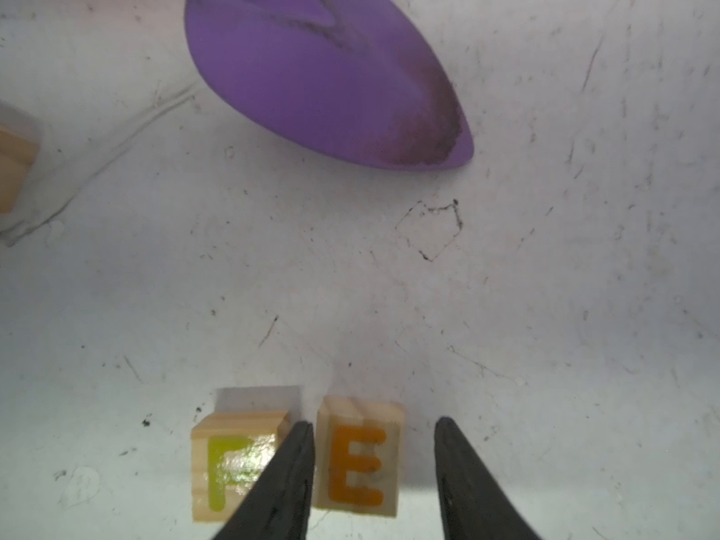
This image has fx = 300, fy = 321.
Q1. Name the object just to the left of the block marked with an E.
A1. A block with a green letter

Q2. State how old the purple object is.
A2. I can't tell the purple object's age from the photo.

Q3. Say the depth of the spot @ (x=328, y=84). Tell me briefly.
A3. Estimated at 97 millimeters.

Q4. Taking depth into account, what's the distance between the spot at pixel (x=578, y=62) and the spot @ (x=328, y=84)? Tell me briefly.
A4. Estimated: 98 millimeters.

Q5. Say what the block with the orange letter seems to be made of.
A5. Wood

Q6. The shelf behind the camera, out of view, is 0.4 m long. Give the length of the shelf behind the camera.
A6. 0.4 m

